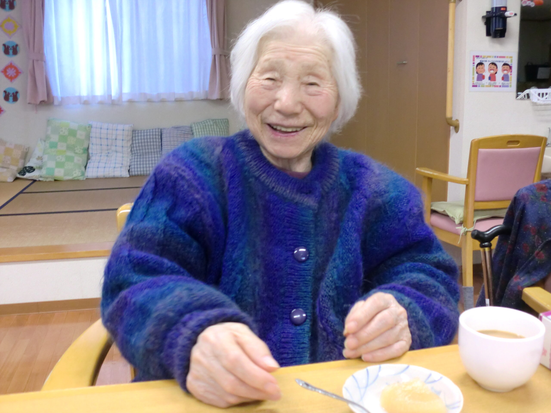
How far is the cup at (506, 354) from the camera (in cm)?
67.5
